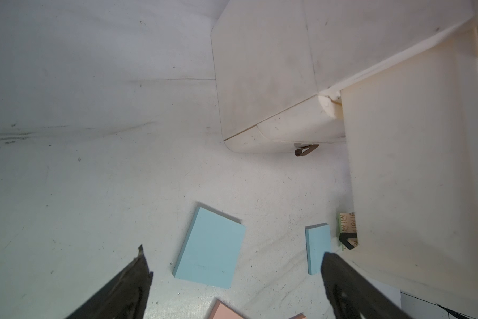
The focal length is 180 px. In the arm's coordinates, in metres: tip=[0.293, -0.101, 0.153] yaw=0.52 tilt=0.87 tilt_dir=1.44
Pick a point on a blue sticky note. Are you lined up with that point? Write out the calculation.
Blue sticky note: at (206, 264)
Spot straight below the gripper: (161, 226)
Error right in the image ≈ 0.055 m
Error up in the image ≈ -0.045 m
Image right, in the arm's axes = (cos(yaw), sin(yaw)) = (cos(0.52), sin(0.52)) = (0.868, 0.497)
Image up, in the arm's axes = (-sin(yaw), cos(yaw)) = (-0.497, 0.868)
Move = error right × image right + error up × image up = 0.055 × (0.868, 0.497) + (-0.045) × (-0.497, 0.868) = (0.070, -0.012) m
Target = tip + move = (0.293, -0.101) + (0.070, -0.012) = (0.363, -0.113) m
Distance to move = √(0.070² + (-0.012)²) = 0.071 m
Lined up (within 0.02 m)? 0.071 ≥ 0.02, so no
